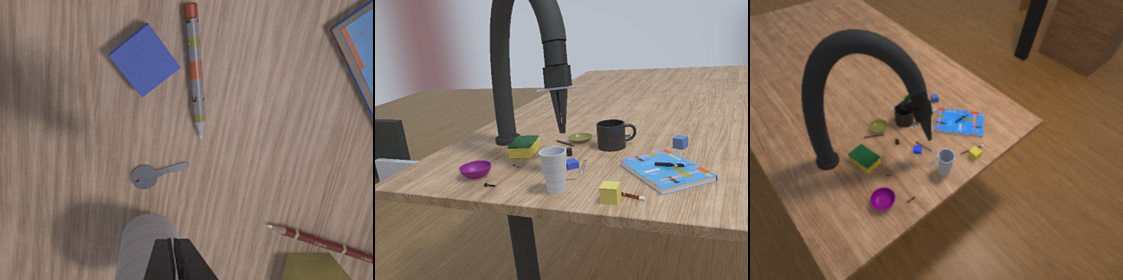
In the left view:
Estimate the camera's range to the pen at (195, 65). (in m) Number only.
0.241
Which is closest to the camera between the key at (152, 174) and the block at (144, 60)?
block
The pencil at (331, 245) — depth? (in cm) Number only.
32.2
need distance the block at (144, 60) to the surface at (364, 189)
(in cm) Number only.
22.5
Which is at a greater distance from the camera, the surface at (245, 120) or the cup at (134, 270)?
surface at (245, 120)
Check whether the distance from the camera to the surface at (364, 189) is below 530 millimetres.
Yes
